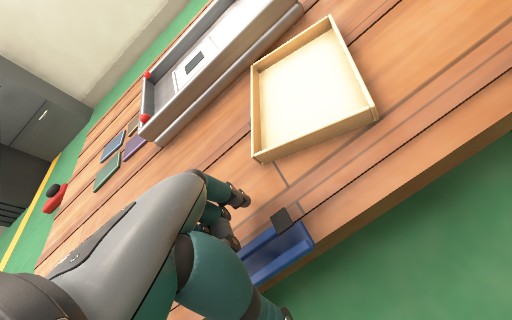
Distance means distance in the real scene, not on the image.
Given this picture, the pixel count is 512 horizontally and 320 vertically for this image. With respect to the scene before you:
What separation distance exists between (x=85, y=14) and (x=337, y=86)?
2.496 m

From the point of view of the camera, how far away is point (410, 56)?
212mm

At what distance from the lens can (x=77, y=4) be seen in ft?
5.878

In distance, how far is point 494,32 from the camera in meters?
0.178

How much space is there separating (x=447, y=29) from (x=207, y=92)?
12.80 inches

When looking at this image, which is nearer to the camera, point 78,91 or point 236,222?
point 236,222

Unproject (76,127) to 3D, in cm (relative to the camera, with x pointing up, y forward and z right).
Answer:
(30.6, 205.7, -169.2)

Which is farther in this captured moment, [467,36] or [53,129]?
[53,129]

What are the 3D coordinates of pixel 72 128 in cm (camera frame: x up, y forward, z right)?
(29.6, 205.1, -172.5)

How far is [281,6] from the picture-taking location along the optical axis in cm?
34.1

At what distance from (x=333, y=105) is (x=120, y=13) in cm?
243.8

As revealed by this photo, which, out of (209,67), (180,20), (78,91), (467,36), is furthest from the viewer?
(78,91)

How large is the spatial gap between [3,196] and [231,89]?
2.359 metres

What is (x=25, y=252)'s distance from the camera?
4.033 ft

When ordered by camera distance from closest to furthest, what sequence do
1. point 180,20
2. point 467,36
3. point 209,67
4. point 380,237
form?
point 467,36 < point 380,237 < point 209,67 < point 180,20

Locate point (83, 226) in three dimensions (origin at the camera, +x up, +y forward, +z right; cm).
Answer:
(-14.9, 48.9, -38.6)

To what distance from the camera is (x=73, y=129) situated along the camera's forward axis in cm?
205.9

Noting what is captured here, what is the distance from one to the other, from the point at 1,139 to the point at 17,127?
0.625 feet

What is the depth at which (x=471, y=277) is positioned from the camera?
0.230 metres

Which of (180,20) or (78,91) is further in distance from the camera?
(78,91)

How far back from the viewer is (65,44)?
6.310ft

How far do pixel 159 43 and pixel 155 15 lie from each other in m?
0.342

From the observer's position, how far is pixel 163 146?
42.9 cm
